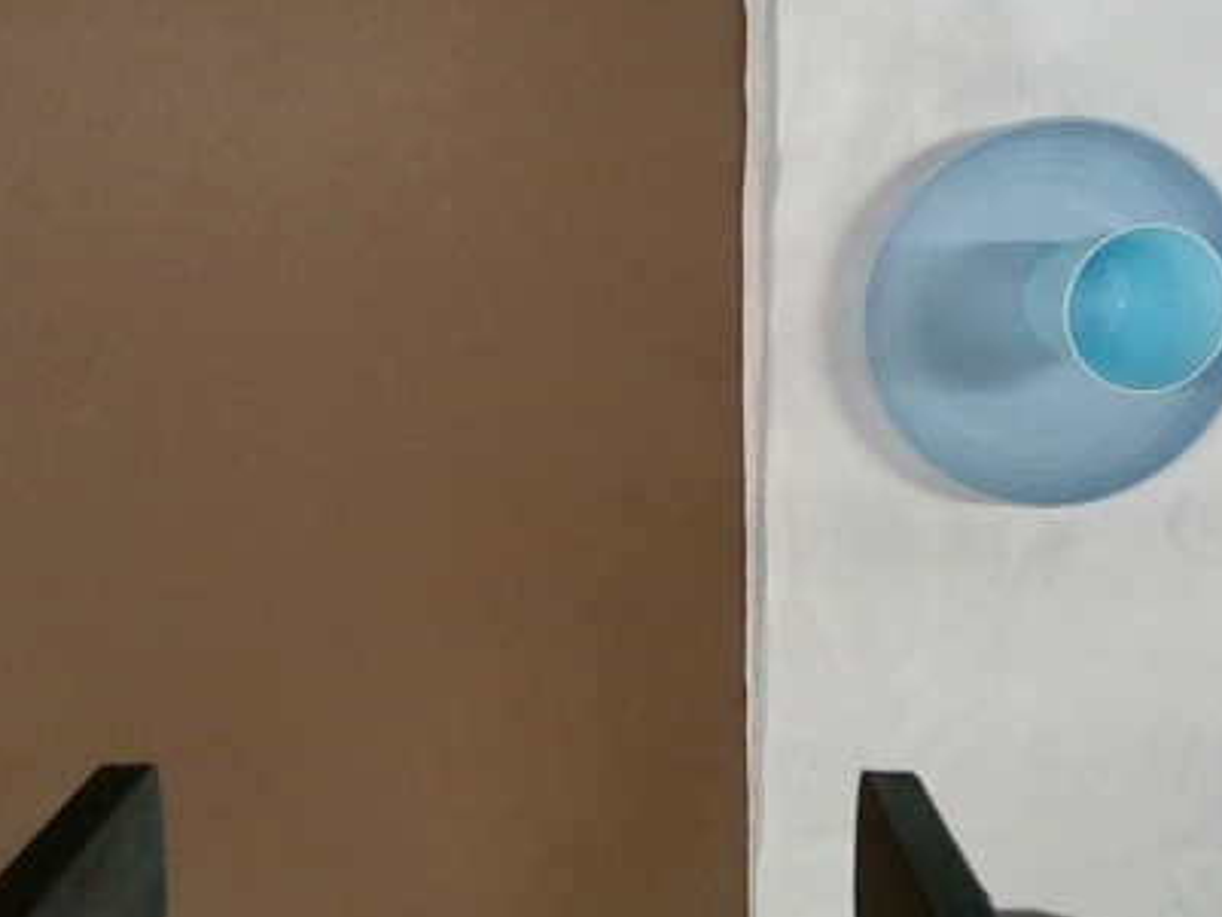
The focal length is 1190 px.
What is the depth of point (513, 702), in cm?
65.7
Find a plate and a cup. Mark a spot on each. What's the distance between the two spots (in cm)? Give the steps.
Plate: pixel (1022, 428), depth ≈ 61.9 cm
Cup: pixel (1132, 303), depth ≈ 57.5 cm
Difference across the image ≈ 7.3 cm
Depth difference = 61.9 - 57.5 = 4.4 cm
Total distance = sqrt(difference across the image^2 + depth difference^2) = sqrt(7.3^2 + 4.4^2) = 8.5 cm
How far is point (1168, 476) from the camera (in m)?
0.623
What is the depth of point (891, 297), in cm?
61.0
